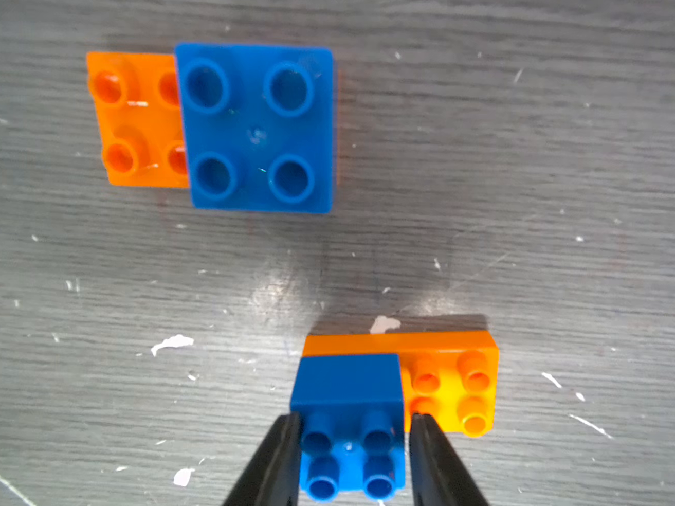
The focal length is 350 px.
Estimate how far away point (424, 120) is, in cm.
9.7
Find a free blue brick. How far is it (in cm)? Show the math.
Location: (255, 94)
Opposite edges: (183, 126), (335, 130)
Span in the image = √((335 - 183)² + (130 - 126)²) = 152 px
Physical span ≈ 3.2 cm
Distance from the camera = focal length × physical span / span in the image = 350 × 3.2 / 152 = 7.4 cm
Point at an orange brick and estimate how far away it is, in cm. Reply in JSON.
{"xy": [131, 81], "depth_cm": 8.4}
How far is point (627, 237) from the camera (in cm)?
10.6
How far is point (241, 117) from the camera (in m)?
0.071
